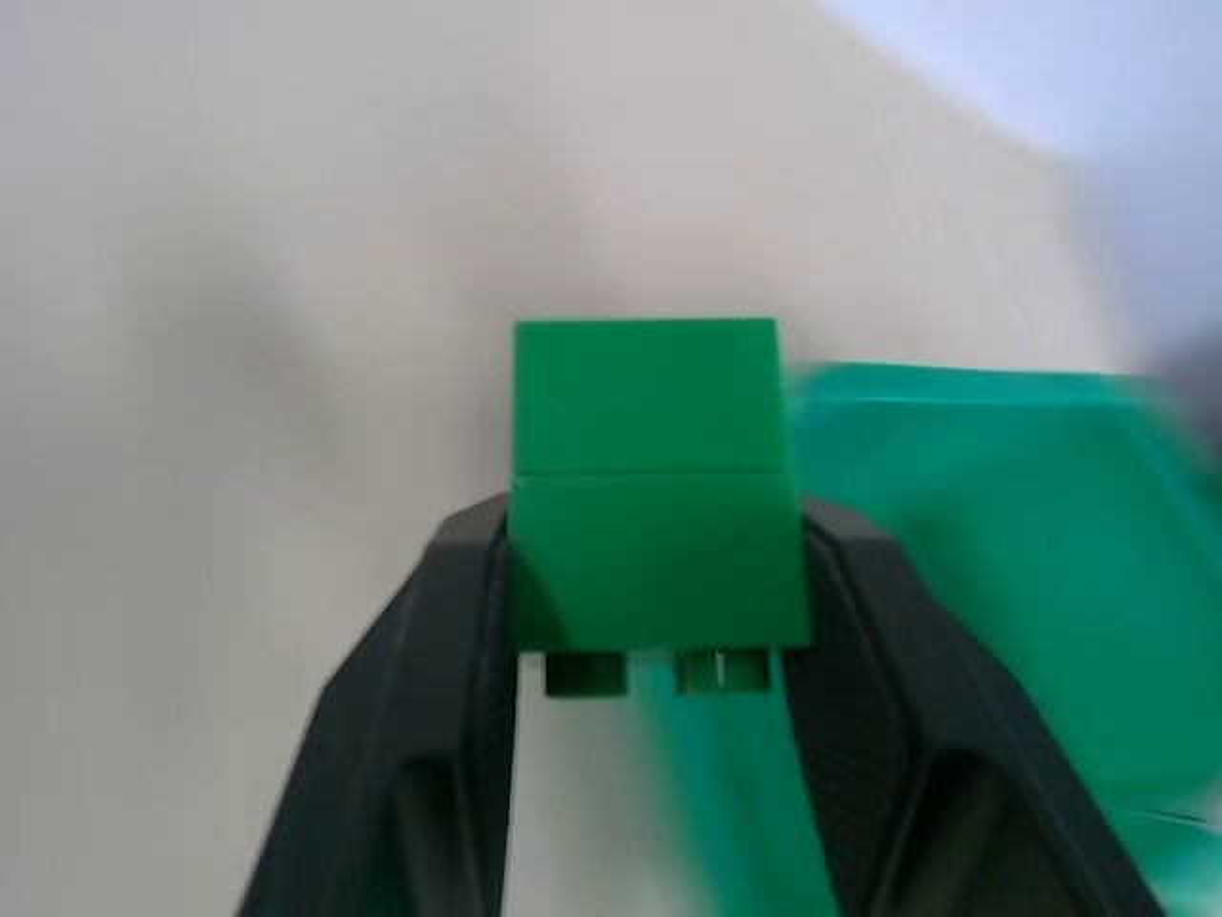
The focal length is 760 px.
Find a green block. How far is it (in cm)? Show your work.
Location: (613, 396)
Edge pixels: (513, 398), (781, 395)
Apparent span = √((781 − 513)² + (398 − 395)²) = 268 px
Real span ≈ 3.0 cm
Distance = focal length × real span / apparent span = 760 × 3.0 / 268 = 8.5 cm
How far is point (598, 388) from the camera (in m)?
0.085
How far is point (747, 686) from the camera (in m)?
0.078
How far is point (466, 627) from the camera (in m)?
0.065
